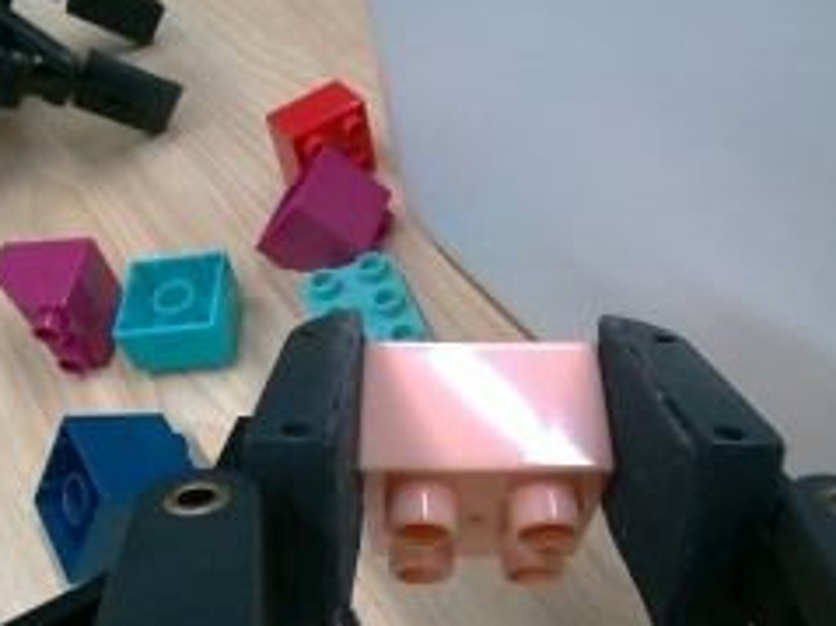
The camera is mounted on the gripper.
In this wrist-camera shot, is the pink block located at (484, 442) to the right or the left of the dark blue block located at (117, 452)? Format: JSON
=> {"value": "right"}
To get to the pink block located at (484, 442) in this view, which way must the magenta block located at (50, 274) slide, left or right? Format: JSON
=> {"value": "right"}
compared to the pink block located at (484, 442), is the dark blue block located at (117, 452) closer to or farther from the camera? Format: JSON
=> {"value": "farther"}
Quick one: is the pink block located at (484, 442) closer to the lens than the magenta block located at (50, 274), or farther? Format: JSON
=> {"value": "closer"}
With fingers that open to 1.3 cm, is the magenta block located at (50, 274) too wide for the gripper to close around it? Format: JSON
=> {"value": true}
